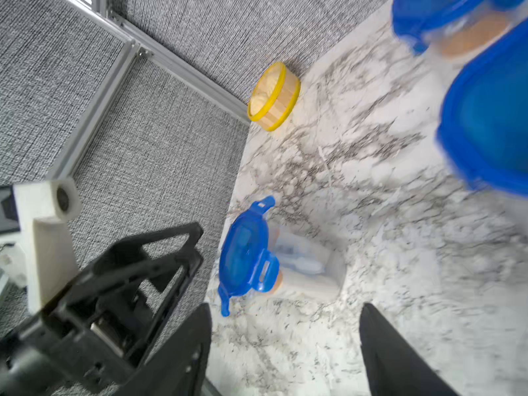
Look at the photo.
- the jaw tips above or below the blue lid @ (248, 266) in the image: below
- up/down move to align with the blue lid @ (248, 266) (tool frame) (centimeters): 6 down
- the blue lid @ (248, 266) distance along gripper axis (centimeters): 9
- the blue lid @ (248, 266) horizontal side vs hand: left
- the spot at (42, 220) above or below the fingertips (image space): above
